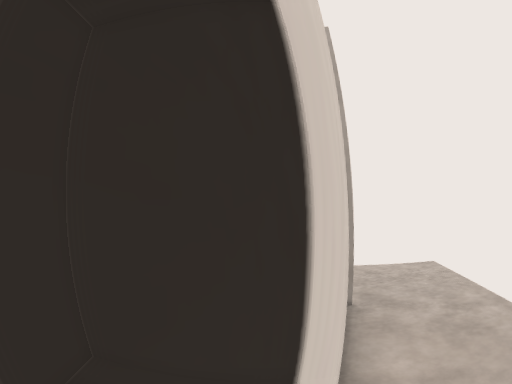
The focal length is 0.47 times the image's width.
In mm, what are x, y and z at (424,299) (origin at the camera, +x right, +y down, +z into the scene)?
(1370, 874, 1503)

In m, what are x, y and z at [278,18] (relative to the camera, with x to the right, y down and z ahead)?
(0.033, -0.253, 0.290)

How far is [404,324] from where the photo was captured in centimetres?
117.5

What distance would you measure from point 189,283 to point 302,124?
0.331m

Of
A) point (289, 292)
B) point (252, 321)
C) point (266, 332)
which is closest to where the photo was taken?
point (252, 321)

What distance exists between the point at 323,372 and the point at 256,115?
0.567 ft

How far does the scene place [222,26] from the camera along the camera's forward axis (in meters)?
0.132

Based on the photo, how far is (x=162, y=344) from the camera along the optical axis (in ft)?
0.243

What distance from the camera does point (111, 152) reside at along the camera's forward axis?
63mm

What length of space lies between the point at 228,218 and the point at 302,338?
0.287 meters

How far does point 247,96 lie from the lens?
165 mm

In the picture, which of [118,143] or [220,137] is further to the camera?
[220,137]

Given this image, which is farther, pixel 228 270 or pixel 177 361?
pixel 228 270

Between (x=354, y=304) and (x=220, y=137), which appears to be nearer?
(x=220, y=137)

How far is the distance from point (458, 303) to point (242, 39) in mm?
2107

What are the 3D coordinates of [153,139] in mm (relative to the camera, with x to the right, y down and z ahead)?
(-37, -19, 81)

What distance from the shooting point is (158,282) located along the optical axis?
7.8 cm

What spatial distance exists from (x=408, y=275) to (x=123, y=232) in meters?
3.028

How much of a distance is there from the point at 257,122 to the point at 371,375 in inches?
44.82

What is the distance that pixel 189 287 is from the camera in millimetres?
94

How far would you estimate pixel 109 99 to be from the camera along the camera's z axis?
0.062m

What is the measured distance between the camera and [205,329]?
3.97 inches

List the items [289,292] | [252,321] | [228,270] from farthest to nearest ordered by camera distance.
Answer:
[289,292], [252,321], [228,270]
